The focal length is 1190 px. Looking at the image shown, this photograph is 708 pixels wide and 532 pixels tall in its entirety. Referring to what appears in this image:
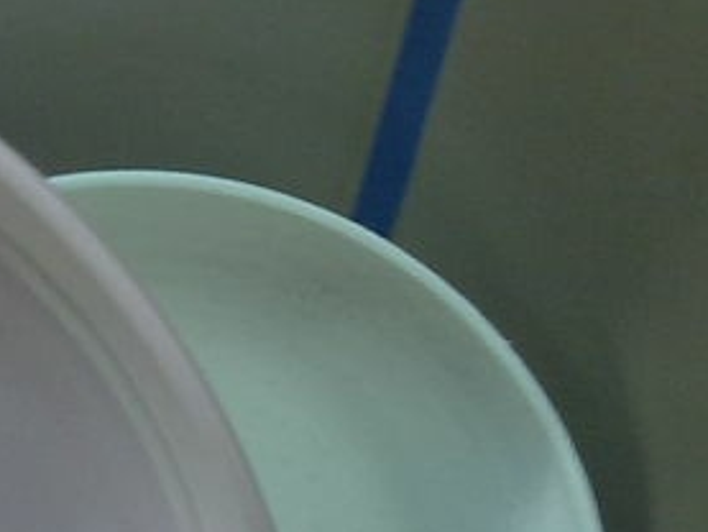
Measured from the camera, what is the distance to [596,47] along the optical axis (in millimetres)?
266

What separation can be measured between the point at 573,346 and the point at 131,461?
0.412ft

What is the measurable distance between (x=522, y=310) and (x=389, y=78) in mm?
59

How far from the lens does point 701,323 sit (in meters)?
0.27

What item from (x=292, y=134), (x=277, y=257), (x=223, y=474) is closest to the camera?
(x=223, y=474)

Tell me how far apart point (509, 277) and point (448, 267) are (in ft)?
0.04

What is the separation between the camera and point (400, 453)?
25.7cm

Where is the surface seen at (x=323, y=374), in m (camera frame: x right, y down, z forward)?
(-0.007, 0.023, 0.254)

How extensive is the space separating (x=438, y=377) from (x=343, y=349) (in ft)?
0.07

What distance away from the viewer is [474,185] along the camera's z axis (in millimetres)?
266

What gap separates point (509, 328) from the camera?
0.27 metres

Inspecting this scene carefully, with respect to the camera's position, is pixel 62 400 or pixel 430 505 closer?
pixel 62 400

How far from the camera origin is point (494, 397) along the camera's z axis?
24.3cm

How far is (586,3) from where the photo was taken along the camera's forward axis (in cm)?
26.6

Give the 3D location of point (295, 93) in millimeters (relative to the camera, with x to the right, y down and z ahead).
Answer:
(-13, -38, 262)

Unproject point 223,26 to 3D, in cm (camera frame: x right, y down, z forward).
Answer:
(-2.9, -5.2, 26.1)

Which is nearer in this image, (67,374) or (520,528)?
(67,374)

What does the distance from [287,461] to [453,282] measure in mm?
54

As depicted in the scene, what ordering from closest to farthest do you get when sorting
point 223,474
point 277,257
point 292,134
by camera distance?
1. point 223,474
2. point 277,257
3. point 292,134

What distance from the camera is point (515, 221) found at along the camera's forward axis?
0.27 m

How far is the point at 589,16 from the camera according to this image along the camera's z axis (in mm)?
266

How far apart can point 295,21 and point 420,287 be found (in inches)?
2.67

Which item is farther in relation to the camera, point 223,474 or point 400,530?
point 400,530
